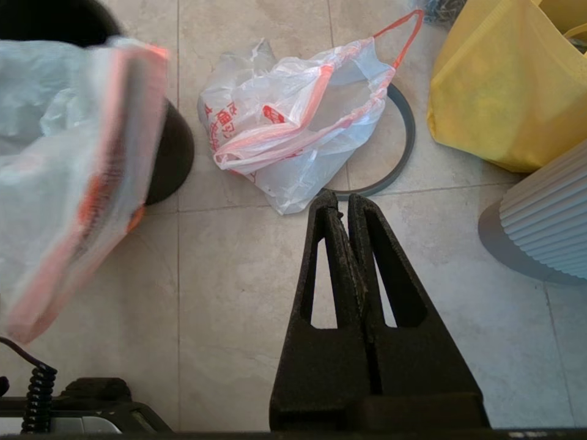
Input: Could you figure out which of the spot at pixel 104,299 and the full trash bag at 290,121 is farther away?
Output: the spot at pixel 104,299
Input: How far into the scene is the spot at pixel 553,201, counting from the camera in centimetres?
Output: 44.5 cm
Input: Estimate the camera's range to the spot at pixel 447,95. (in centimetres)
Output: 62.8 cm
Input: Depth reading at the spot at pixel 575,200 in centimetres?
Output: 41.0 cm
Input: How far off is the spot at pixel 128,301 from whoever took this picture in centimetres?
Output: 66.5 cm
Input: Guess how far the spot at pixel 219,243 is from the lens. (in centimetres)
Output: 67.7 cm
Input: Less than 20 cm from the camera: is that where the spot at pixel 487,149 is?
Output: no
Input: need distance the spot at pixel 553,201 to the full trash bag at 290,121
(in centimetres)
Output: 34.7 cm
